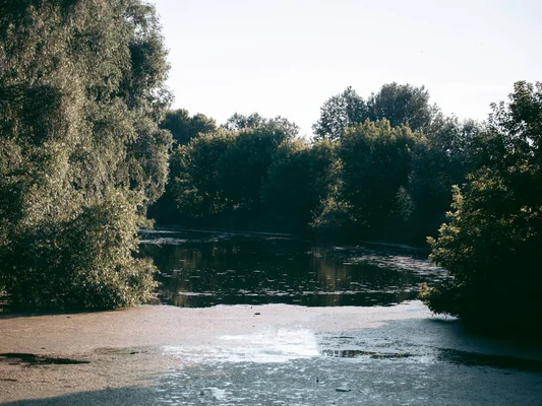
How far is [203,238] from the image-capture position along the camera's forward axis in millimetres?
74596

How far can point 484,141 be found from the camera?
20.7m

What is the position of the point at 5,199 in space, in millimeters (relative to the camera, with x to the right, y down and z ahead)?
(-8050, -107, 21204)

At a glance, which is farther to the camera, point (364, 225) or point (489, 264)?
point (364, 225)

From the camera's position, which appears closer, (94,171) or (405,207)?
(94,171)

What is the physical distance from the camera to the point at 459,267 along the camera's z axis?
21299mm

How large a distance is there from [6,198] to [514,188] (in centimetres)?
1482

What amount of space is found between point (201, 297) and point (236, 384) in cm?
1746

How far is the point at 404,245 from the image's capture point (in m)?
67.7

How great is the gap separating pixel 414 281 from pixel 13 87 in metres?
23.6

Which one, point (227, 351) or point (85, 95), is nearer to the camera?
point (227, 351)

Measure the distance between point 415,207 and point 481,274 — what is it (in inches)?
1937

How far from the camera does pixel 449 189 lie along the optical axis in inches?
2578

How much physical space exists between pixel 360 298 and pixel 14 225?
603 inches

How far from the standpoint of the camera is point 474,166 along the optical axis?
21.1 meters

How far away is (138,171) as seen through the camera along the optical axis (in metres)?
40.1

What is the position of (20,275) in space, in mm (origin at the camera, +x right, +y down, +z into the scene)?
(-8221, 2390, 22983)

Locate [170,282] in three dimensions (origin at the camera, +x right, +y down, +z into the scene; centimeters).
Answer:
(-514, 408, 3584)

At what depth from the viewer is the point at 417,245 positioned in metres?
65.8

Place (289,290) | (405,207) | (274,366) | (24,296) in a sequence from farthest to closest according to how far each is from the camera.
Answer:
(405,207) > (289,290) > (24,296) > (274,366)

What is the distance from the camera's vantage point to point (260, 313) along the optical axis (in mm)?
24669

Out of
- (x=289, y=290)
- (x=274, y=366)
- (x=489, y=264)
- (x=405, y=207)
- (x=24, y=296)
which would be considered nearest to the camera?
(x=274, y=366)

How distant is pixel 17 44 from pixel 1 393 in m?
12.8
